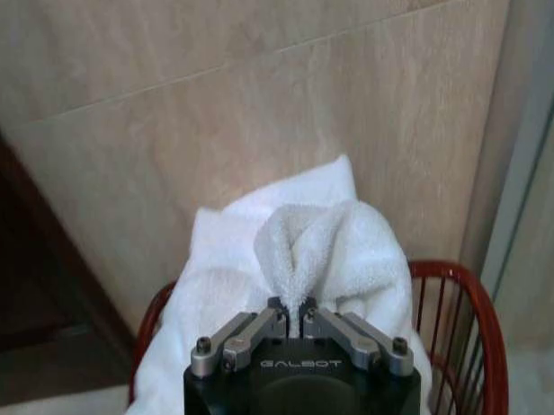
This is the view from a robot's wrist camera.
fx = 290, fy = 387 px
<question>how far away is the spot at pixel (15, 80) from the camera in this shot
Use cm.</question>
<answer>approx. 27.9 centimetres</answer>
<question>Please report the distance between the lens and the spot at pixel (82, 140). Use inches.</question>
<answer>approx. 12.2 inches</answer>
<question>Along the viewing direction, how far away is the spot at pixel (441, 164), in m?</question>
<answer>approx. 0.321 metres</answer>
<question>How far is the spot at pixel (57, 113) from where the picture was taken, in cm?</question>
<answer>approx. 29.6 centimetres</answer>
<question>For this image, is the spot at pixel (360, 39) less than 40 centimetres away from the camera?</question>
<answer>yes</answer>
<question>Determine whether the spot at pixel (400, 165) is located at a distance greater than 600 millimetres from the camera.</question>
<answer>no</answer>
